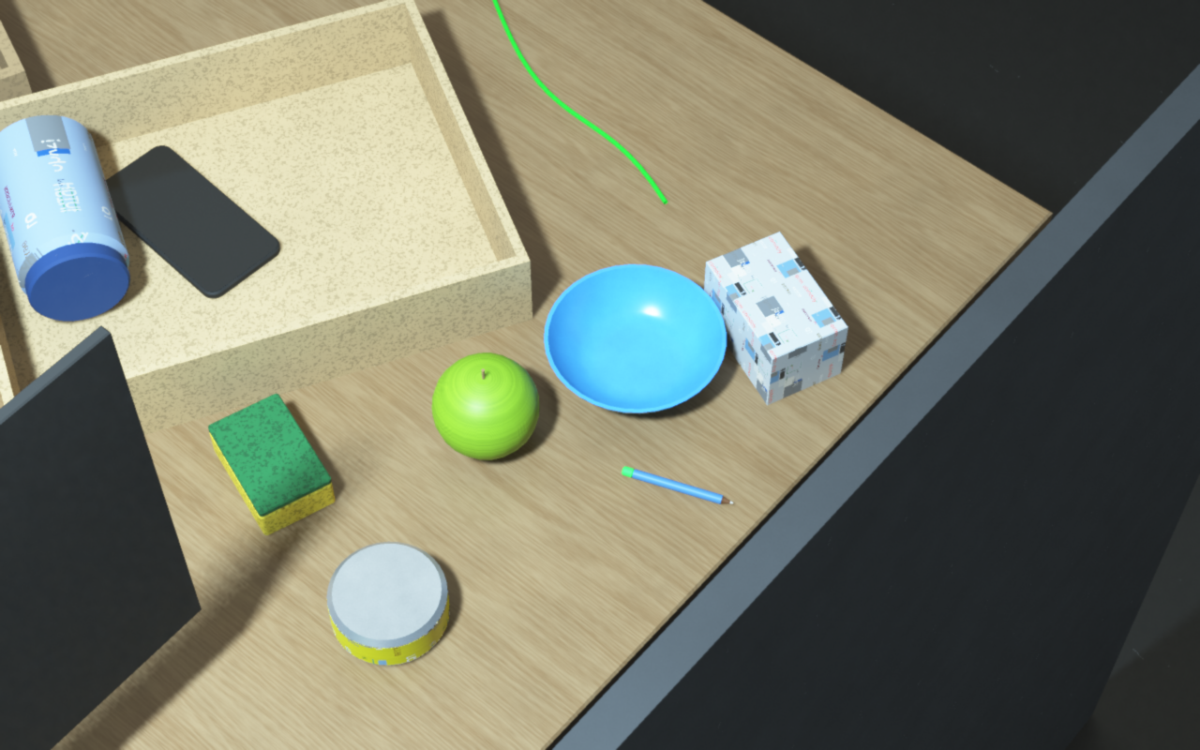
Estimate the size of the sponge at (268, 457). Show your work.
Real span ~ 9.6 cm
Opposite edges: (240, 409), (303, 517)
Apparent span = sqrt((303 - 240)**2 + (517 - 409)**2) = 125 px
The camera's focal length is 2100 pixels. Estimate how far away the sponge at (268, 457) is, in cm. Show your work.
Depth = focal length * real span / apparent span = 2100 * 9.6 / 125 = 161.3 cm
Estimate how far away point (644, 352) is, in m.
1.63
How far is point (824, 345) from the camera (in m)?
1.58
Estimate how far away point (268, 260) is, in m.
1.68
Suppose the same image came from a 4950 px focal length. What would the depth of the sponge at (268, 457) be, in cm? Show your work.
Depth = focal length * real span / apparent span = 4950 * 9.6 / 125 = 380.2 cm
